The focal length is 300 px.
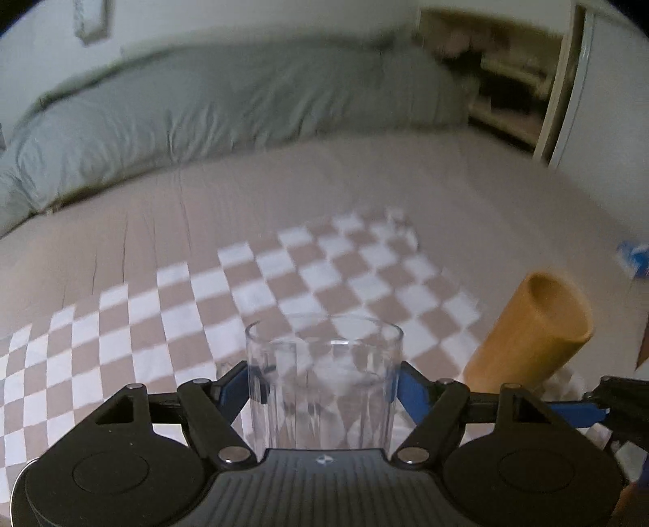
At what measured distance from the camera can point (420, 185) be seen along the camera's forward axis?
0.68 meters

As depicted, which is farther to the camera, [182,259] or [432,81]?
[432,81]

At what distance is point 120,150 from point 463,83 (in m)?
1.48

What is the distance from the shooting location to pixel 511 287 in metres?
0.45

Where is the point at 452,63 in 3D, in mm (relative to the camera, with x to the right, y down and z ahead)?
(625, -1126, 1048)

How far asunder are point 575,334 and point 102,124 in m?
1.01

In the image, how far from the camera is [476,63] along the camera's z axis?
3.222 ft

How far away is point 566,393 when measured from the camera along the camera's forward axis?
26.9 cm

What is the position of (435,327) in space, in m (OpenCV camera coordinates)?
(0.115, 0.033, 0.295)

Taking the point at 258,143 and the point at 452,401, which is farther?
the point at 258,143

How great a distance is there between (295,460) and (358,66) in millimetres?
1266

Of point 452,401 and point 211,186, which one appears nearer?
point 452,401

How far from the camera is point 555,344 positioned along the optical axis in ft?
0.51

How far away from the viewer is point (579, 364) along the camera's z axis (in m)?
0.32

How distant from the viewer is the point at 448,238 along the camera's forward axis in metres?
0.54

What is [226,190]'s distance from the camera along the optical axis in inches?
24.61

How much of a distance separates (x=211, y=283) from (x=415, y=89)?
3.689 ft

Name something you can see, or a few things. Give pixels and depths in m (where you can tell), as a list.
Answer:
- clear ribbed plastic cup (325, 377)
- grey duvet (223, 105): 0.710 m
- checkered cloth (243, 292): 0.313 m
